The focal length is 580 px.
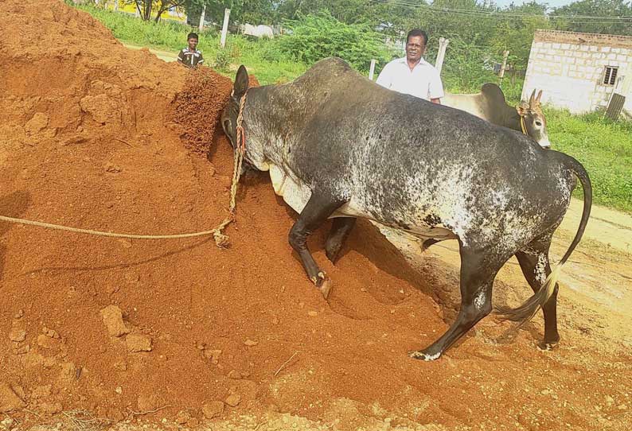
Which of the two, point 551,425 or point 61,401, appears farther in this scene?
point 551,425

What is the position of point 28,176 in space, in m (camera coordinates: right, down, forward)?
(-2.13, -0.29, 4.27)

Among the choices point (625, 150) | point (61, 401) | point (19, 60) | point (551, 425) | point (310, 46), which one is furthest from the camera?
point (310, 46)

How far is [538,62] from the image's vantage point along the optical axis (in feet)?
74.9

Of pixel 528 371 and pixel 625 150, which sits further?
pixel 625 150

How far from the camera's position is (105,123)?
4.82 meters

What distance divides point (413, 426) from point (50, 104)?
147 inches

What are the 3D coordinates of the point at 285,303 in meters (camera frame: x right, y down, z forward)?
(-0.26, 0.74, 4.86)

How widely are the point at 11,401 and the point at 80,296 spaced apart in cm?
87

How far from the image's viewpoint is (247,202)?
5758 millimetres

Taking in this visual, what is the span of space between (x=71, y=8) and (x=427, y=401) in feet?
16.9

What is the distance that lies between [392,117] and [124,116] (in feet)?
7.46

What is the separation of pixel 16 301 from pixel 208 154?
8.17 feet

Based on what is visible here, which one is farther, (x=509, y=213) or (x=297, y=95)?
(x=297, y=95)

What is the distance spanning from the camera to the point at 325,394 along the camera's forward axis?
12.8 ft

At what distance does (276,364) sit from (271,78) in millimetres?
16673

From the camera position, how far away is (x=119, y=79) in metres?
5.07

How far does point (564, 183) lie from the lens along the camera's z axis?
4.29m

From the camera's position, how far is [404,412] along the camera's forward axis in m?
3.85

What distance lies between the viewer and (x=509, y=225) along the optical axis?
4.22 meters

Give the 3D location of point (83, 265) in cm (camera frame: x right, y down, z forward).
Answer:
(-165, 36, 410)

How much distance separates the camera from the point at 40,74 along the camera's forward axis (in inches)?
191

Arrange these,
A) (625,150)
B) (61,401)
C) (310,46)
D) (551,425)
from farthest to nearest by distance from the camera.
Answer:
1. (310,46)
2. (625,150)
3. (551,425)
4. (61,401)
